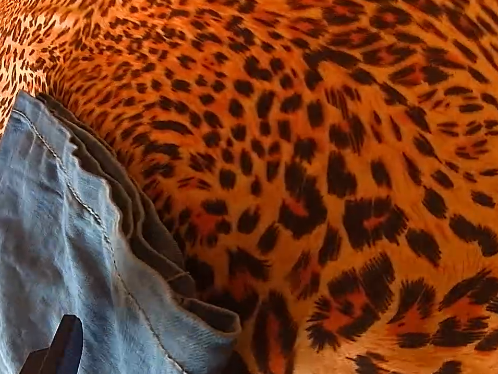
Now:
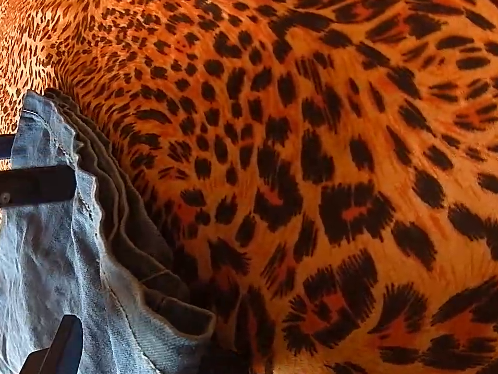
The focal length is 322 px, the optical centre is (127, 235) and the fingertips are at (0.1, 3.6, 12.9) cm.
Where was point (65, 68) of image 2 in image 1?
[62, 73]
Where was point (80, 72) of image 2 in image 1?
[78, 78]
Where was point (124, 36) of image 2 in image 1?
[139, 47]
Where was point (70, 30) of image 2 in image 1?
[68, 35]
